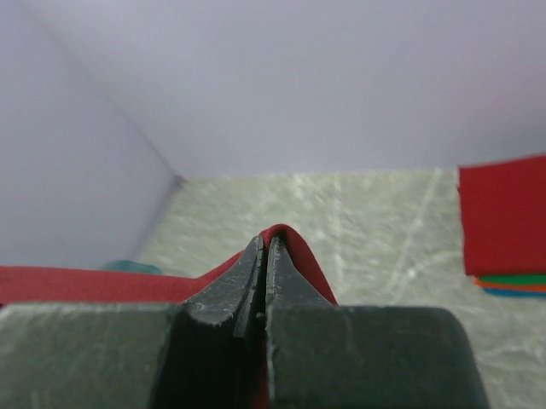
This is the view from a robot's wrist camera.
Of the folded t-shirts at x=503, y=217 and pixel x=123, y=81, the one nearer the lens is the folded t-shirts at x=503, y=217.
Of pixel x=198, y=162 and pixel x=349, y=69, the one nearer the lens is pixel x=349, y=69.
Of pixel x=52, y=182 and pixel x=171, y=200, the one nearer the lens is pixel x=52, y=182.
